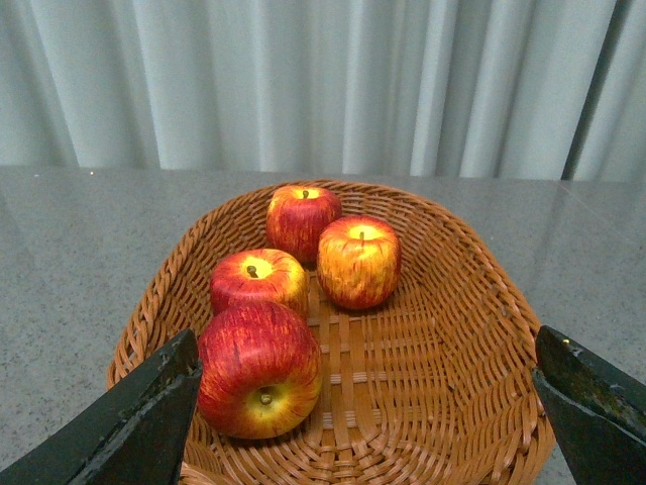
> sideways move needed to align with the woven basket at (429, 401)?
Probably 0.059 metres to the right.
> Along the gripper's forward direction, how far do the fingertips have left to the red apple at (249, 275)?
Still 0.146 metres.
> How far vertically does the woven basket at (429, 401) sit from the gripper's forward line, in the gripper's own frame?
Estimate: 0.141 metres down.
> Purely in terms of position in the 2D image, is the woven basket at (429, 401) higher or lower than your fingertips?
In the 2D image, the woven basket at (429, 401) appears lower than the fingertips.
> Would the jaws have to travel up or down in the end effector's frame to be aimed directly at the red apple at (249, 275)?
Move down.
